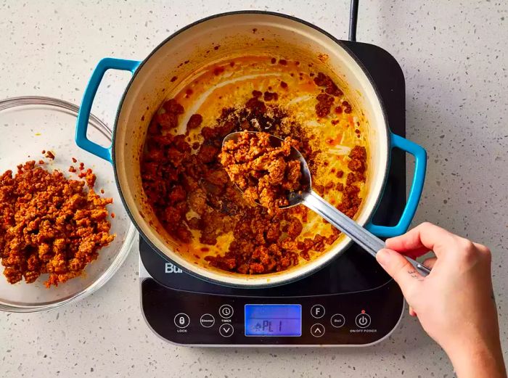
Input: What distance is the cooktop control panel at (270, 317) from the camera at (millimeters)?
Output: Approx. 801 mm
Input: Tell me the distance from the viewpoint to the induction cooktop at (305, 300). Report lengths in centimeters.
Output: Approx. 80.0 cm
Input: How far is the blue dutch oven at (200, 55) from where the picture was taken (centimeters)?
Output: Approx. 84.2 cm
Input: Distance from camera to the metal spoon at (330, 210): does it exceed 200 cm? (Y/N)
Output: N
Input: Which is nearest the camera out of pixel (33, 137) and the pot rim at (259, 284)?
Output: The pot rim at (259, 284)
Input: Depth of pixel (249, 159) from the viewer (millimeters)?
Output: Approx. 790 mm
